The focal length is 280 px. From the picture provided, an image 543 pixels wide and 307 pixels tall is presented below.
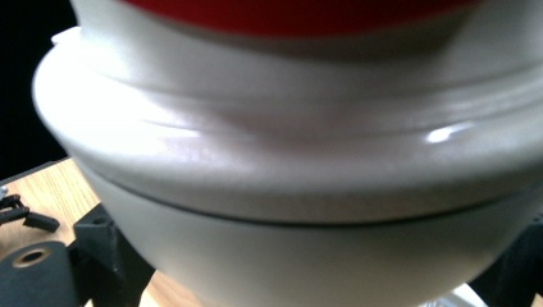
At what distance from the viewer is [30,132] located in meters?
1.434

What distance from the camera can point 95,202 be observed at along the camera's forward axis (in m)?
0.454

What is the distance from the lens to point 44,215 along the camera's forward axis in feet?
1.319

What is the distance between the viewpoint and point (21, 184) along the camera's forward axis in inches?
19.05

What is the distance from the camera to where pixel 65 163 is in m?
0.529

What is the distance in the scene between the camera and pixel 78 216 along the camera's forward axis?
433 millimetres

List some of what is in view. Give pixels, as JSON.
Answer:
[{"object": "red band", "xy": [301, 10]}, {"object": "rounded white shoulder", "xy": [288, 166]}]
